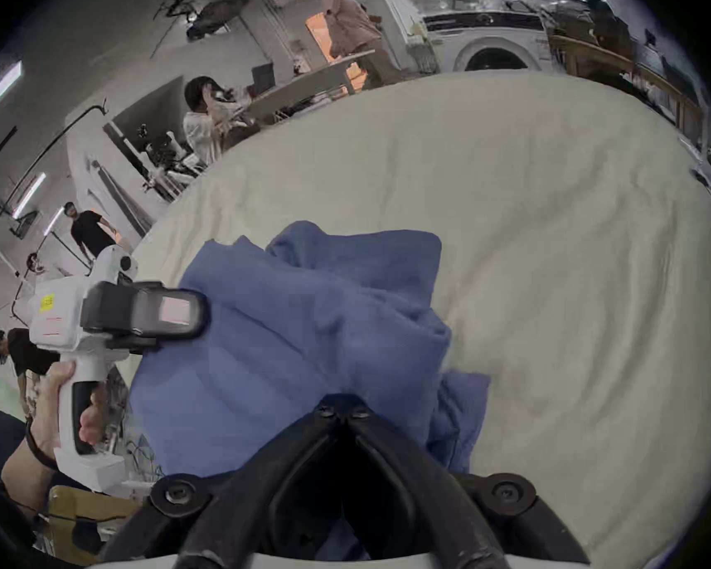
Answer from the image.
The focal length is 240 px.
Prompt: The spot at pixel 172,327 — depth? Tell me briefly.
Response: Roughly 4.9 in.

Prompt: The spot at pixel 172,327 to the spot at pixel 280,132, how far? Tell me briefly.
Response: ~32.7 in

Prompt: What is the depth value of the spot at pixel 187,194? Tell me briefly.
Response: 29.5 in or so.

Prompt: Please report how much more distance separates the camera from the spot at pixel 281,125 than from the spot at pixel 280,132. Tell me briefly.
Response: Around 6.1 in, I think.

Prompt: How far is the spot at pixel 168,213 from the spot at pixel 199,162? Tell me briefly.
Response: Roughly 54.5 in.

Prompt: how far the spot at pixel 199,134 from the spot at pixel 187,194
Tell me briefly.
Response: About 37.2 in apart.

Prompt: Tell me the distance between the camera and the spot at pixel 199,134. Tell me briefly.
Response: Depth: 47.8 in.

